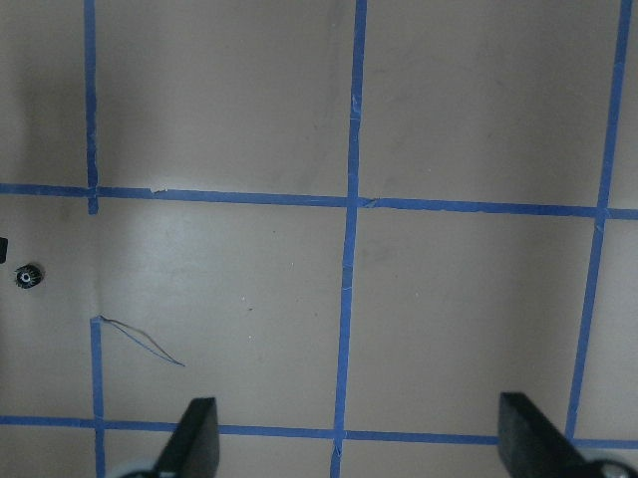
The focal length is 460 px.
On which side, left or right, of the fingers is the small black bearing gear at pixel (x=27, y=274)? My answer: left.
Determine if the end effector, advanced 70 centimeters along its pointing direction, would still be short of the small black bearing gear at pixel (x=27, y=274). Yes or no? No
